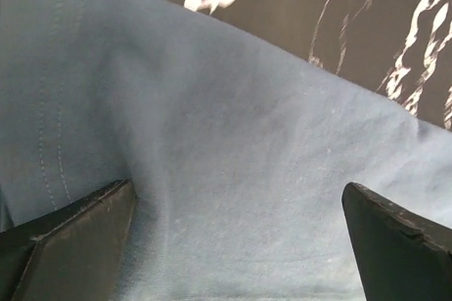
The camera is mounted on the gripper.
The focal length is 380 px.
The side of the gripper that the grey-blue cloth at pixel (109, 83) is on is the left.
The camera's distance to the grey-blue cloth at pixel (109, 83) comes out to fourteen centimetres.
